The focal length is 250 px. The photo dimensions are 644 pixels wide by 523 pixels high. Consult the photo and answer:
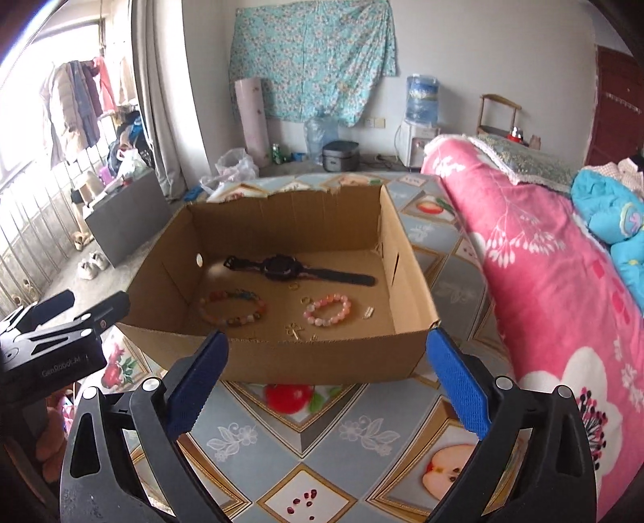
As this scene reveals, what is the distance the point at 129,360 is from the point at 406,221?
0.524m

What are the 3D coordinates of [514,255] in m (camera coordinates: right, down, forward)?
(0.309, -0.015, 0.327)

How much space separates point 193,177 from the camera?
64.28 inches

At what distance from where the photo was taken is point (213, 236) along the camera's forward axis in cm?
36.4

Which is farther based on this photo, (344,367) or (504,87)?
(504,87)

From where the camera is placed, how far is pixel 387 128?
5.886 ft

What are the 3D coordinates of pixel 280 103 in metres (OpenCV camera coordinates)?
(-0.401, -1.329, 1.698)

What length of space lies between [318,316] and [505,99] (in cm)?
229.5

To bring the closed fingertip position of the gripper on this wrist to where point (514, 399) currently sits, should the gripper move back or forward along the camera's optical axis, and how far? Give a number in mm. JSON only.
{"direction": "back", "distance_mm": 77}

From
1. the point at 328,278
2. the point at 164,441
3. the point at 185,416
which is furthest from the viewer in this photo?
the point at 328,278

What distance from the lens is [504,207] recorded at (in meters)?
0.411

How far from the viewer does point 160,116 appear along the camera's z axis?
1213 mm

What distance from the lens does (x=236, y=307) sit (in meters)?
0.319

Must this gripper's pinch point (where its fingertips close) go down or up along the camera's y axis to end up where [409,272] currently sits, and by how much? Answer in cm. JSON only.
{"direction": "up", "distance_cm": 2.9}

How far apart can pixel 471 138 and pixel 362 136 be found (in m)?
1.374

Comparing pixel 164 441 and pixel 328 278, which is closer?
pixel 164 441

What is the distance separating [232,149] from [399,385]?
193.7 centimetres

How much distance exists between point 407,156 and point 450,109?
1.933 feet

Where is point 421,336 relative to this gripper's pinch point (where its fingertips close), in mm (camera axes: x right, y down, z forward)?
(65, 15, 34)

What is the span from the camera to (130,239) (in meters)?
1.178

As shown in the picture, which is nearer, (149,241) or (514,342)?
(514,342)

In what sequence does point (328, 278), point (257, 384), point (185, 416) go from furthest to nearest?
point (328, 278)
point (257, 384)
point (185, 416)

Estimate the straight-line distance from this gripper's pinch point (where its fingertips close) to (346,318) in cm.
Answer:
17.4

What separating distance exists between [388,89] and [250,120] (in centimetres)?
111.0

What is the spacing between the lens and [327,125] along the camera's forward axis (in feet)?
5.550

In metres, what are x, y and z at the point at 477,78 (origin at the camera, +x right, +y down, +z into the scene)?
(1.191, -1.495, 1.284)

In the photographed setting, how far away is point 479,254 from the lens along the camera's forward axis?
39.8cm
